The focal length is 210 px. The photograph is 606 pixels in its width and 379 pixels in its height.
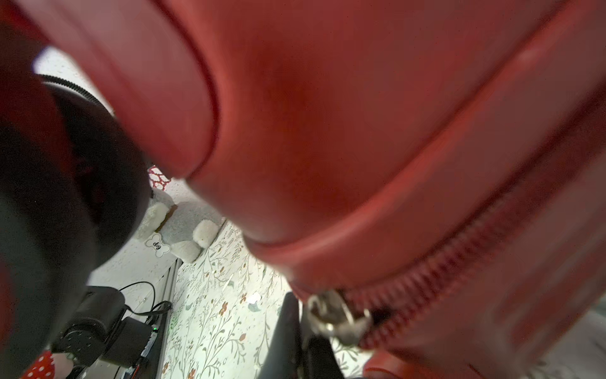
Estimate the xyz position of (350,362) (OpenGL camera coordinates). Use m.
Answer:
(0.038, -0.123, -0.158)

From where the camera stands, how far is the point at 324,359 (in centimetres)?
6.1

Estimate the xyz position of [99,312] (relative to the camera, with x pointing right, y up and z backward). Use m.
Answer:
(-0.320, -0.187, -0.337)

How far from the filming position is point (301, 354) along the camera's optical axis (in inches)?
2.62

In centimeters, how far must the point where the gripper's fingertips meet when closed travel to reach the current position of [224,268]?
36.1

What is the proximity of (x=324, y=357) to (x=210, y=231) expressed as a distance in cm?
54.5

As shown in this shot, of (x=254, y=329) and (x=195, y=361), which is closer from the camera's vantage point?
(x=254, y=329)

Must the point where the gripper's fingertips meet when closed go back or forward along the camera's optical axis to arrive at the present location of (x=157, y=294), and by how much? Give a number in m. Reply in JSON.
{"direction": "forward", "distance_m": 0.518}

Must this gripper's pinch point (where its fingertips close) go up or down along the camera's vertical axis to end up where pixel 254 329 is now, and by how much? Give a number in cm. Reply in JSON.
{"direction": "down", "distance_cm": 10.7}

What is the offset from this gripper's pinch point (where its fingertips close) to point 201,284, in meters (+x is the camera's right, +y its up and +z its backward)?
(-0.204, -0.138, -0.342)

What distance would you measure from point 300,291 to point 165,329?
1.623 feet

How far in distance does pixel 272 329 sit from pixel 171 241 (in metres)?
0.40

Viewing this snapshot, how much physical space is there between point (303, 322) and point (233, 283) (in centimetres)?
31.8

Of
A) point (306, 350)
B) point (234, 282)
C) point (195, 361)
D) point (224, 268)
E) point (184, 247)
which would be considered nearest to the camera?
point (306, 350)

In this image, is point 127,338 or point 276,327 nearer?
point 276,327

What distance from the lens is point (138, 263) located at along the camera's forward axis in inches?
25.80

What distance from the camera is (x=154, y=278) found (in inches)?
26.81

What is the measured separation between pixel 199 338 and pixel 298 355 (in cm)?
33.9

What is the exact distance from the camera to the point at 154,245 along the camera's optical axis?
0.50 metres

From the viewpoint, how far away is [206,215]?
1.819 feet

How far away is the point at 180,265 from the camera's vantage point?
639 millimetres

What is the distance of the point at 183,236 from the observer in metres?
0.53

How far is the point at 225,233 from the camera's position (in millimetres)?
532

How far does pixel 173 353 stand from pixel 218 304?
10.4 cm

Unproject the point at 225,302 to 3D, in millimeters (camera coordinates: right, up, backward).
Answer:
(-117, -170, -331)

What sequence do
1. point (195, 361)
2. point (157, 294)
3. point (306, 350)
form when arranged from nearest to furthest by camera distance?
point (306, 350)
point (195, 361)
point (157, 294)

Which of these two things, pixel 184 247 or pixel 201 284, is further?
pixel 184 247
